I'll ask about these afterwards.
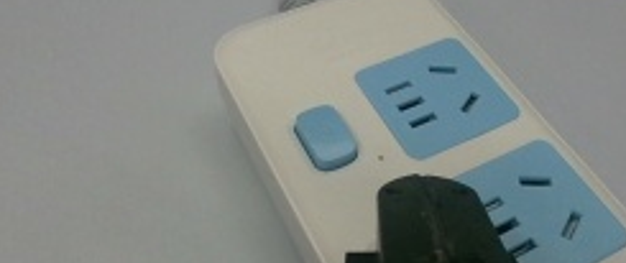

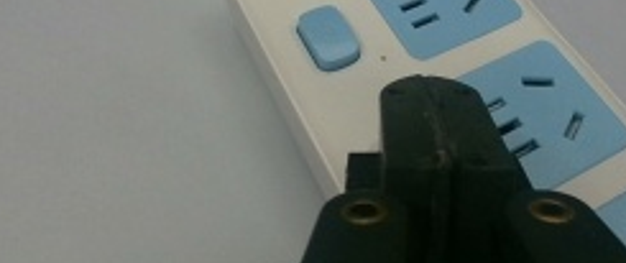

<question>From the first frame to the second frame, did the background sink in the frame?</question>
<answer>no</answer>
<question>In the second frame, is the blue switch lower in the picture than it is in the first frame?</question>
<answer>no</answer>
